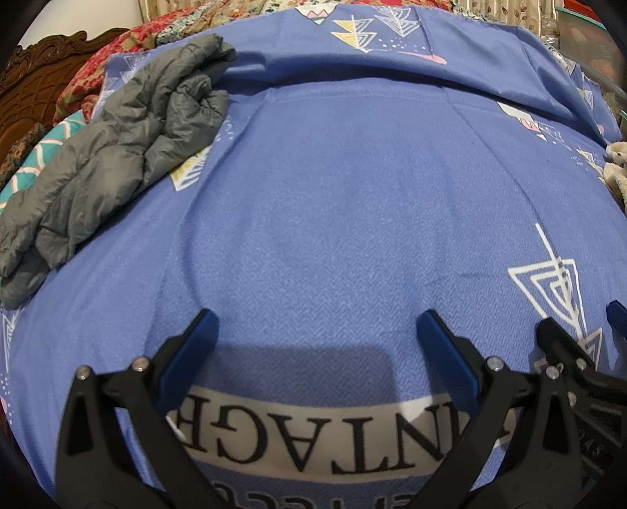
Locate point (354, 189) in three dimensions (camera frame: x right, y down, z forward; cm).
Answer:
(2.5, -4.0, 15.4)

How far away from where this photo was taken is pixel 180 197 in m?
0.167

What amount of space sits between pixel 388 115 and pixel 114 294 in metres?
0.289

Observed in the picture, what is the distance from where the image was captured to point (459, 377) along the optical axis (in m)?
0.066

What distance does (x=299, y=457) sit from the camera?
0.228 ft

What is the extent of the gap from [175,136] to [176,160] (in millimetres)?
26

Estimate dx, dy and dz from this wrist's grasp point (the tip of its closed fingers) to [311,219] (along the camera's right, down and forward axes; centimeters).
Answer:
(-0.2, -5.2, 0.9)

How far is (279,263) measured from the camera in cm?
12.2

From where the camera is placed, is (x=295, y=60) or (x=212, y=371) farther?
(x=295, y=60)

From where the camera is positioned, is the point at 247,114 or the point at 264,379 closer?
the point at 264,379

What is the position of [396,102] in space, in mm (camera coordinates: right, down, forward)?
(97, -179, 243)

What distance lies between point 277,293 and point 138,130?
0.745 ft

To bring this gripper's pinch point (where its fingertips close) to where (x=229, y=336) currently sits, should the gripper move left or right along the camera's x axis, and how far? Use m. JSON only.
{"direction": "left", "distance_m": 0.039}

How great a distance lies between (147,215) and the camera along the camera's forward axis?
161 mm

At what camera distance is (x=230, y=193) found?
0.502 feet

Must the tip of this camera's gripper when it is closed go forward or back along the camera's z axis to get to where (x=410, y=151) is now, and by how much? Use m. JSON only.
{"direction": "forward", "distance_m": 0.048}

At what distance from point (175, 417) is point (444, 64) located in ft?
1.578

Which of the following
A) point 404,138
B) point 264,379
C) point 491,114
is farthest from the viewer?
point 491,114

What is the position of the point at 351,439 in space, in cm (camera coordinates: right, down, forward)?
(1.4, 7.4, 7.3)

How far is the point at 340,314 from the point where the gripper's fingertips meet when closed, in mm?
27

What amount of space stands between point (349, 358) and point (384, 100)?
28.4 cm

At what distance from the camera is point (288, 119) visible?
0.226 meters

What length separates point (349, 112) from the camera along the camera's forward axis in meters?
0.228

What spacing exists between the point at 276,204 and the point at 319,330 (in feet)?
0.267

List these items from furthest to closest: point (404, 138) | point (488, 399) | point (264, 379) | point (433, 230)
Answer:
point (404, 138) → point (433, 230) → point (264, 379) → point (488, 399)

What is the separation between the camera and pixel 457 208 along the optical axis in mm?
139

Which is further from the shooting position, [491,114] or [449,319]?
[491,114]
